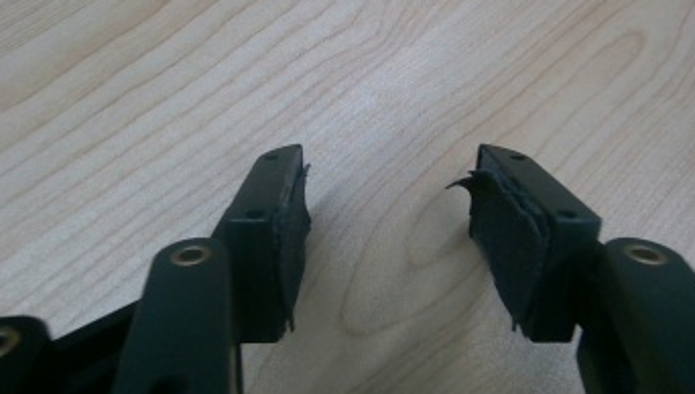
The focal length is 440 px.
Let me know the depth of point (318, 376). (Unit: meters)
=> 0.097 m.
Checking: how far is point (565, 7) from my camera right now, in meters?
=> Somewhere near 0.139 m.
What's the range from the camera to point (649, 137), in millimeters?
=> Depth: 120 mm.
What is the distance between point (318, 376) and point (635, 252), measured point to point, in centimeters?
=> Approximately 6.7 cm.
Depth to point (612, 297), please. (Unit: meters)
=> 0.063 m or so.
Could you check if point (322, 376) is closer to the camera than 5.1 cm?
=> no
